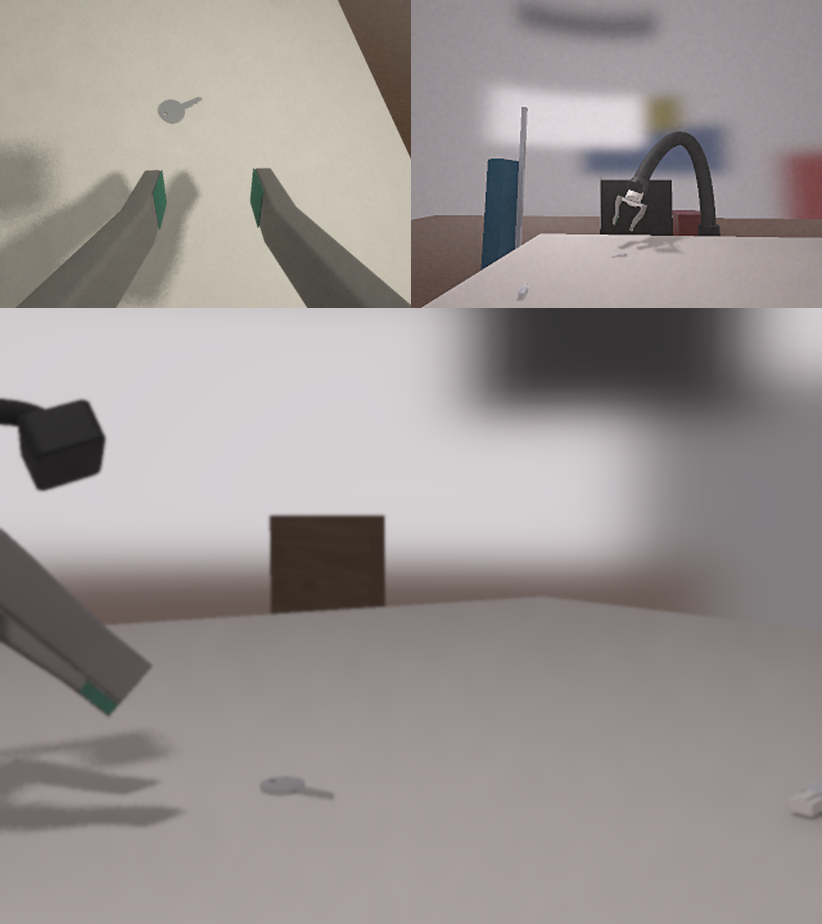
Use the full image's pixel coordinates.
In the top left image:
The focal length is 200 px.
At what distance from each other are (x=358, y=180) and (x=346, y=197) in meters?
0.033

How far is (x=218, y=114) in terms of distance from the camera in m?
0.216

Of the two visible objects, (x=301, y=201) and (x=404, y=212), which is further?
(x=404, y=212)

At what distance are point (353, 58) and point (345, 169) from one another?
0.682ft

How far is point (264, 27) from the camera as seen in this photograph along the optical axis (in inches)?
11.25

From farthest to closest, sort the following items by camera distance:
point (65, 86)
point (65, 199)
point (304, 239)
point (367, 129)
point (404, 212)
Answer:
1. point (367, 129)
2. point (404, 212)
3. point (65, 86)
4. point (65, 199)
5. point (304, 239)

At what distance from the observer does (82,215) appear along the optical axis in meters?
0.152

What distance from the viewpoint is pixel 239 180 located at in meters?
0.199

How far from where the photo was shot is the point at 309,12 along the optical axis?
33.4 cm

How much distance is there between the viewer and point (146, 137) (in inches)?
7.27

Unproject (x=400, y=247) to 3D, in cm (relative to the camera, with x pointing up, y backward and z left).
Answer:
(-10.7, -23.3, -22.4)

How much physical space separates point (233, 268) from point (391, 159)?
0.271m

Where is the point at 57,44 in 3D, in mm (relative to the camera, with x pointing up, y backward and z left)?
(101, -187, 137)

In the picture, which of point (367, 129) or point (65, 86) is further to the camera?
point (367, 129)

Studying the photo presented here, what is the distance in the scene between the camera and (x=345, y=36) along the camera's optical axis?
343 millimetres

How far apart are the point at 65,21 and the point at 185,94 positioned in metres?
0.135

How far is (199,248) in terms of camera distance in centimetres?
16.9
